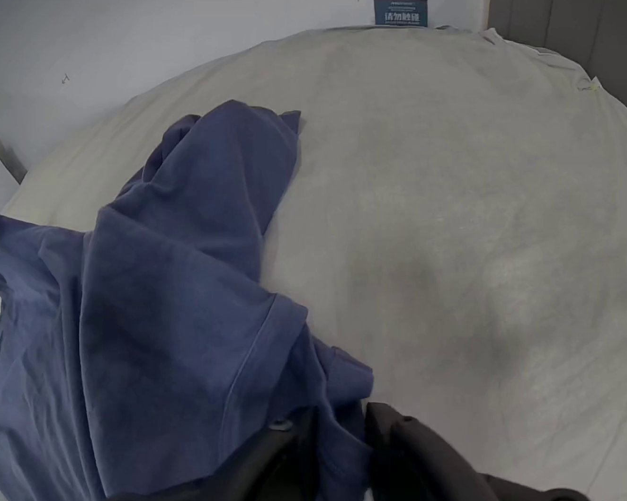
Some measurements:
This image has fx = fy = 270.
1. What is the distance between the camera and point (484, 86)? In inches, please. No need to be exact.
Point (484, 86) sits about 10 in away.
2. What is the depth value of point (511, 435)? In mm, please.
Estimated at 78 mm.
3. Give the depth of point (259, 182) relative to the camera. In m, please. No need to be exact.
The camera is 0.18 m from point (259, 182).
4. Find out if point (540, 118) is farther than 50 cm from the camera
No
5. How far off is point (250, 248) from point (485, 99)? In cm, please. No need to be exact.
Roughly 29 cm.
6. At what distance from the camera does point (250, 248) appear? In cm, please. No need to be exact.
Maybe 16 cm.
